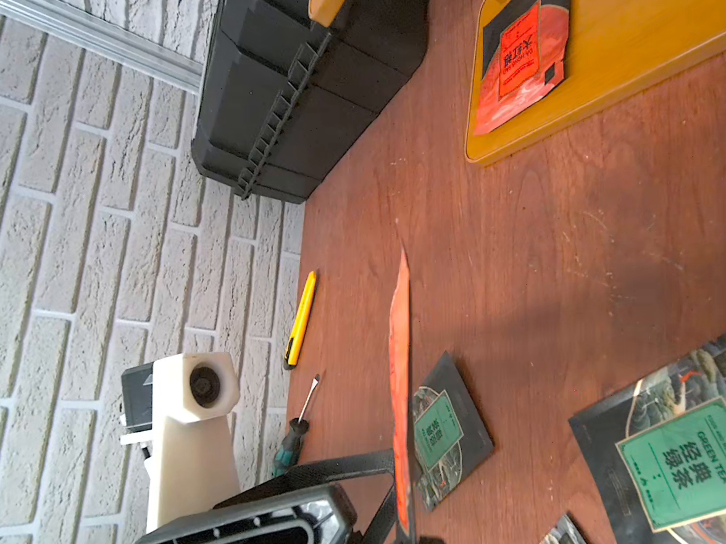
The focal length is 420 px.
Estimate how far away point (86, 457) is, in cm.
57.7
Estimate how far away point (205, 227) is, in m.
0.71
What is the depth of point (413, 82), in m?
0.45
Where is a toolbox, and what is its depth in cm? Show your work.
Position in the image: (300, 81)
Edges: (203, 82), (402, 85)
Size in pixels = √((402 − 203)² + (85 − 82)²) = 199 px
Actual size ≈ 23.4 cm
Distance = focal length × actual size ÷ size in pixels = 420 × 23.4 ÷ 199 = 49.4 cm
